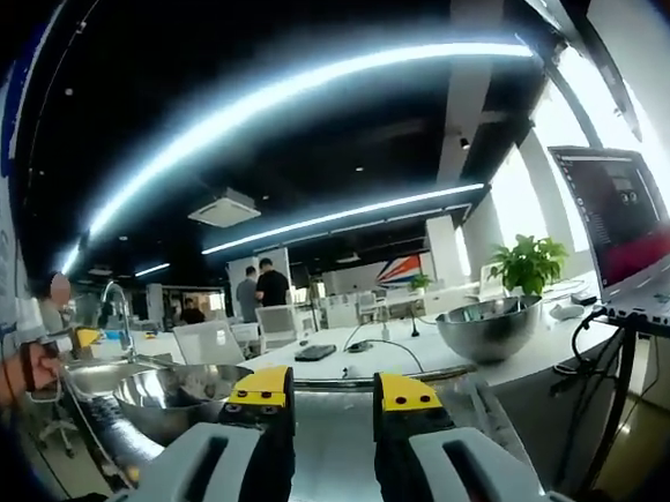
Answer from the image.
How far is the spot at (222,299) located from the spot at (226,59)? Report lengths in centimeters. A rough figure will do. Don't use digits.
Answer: Five hundred eight centimetres.
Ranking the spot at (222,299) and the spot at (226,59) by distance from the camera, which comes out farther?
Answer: The spot at (222,299).
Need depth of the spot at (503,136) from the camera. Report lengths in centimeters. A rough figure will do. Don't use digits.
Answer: Two hundred ninety-four centimetres.
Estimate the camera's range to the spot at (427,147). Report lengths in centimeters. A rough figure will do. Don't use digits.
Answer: Three hundred twenty-nine centimetres.
